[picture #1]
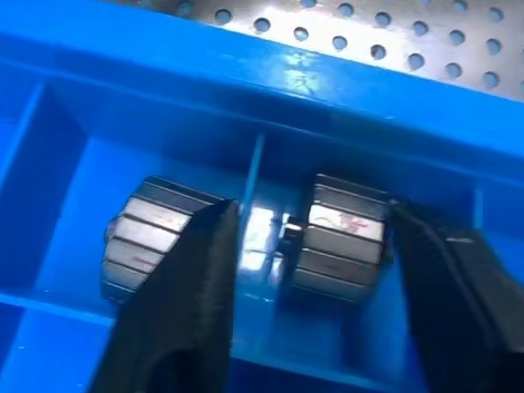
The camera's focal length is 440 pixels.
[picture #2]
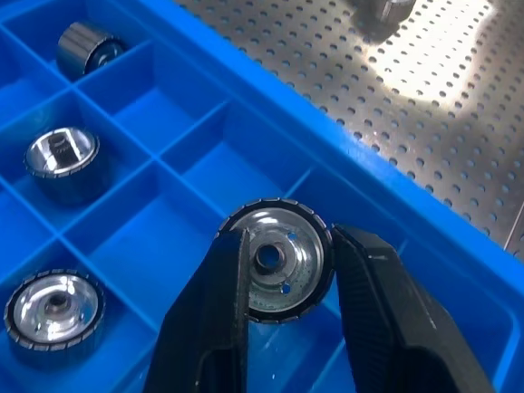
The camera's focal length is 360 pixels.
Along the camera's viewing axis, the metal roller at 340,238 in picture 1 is 0.105 metres out.
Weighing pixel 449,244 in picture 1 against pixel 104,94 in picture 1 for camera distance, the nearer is pixel 449,244 in picture 1.
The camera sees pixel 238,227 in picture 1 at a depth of 0.106 metres.
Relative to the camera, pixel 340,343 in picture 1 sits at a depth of 0.124 metres.
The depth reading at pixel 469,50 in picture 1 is 0.159 metres.
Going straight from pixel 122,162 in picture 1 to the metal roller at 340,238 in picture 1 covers 0.069 metres.
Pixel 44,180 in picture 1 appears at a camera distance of 0.116 metres.
